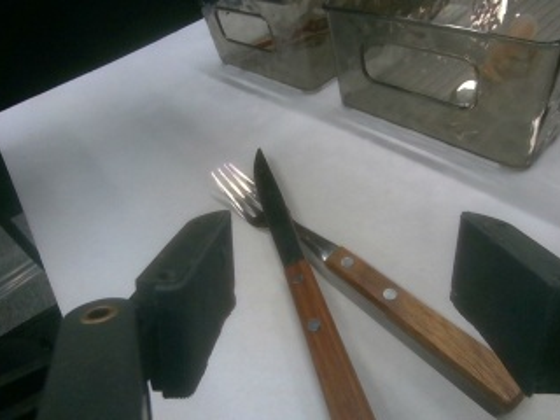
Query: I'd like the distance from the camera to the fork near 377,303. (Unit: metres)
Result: 0.168 metres
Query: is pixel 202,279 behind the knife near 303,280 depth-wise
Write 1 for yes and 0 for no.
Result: 0
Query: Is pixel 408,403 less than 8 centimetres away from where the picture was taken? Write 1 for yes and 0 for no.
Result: 0
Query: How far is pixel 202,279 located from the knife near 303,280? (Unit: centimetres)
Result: 11.4 centimetres
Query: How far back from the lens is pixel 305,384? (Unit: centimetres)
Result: 16.2 centimetres
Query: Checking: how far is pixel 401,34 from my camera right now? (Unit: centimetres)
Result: 21.4 centimetres
